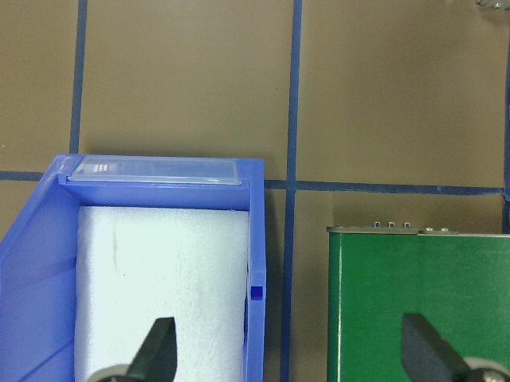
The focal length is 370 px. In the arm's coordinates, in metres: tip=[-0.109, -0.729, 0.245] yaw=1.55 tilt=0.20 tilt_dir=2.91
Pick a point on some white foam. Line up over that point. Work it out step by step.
White foam: pixel (151, 263)
Spot straight below the gripper: (269, 282)
Offset right in the picture ≈ -0.112 m
Offset up in the picture ≈ 0.005 m
Picture right, in the arm's axes = (cos(yaw), sin(yaw)) = (cos(1.55), sin(1.55)) = (0.021, 1.000)
Picture up, in the arm's axes = (-sin(yaw), cos(yaw)) = (-1.000, 0.021)
Move = offset right · picture right + offset up · picture up = -0.112 · (0.021, 1.000) + 0.005 · (-1.000, 0.021) = (-0.007, -0.112) m
New position = tip + move = (-0.109, -0.729) + (-0.007, -0.112) = (-0.116, -0.841) m
Distance to move = √((-0.007)² + (-0.112)²) = 0.112 m
Lined up before moving (within 0.02 m)? 0.112 ≥ 0.02, so no
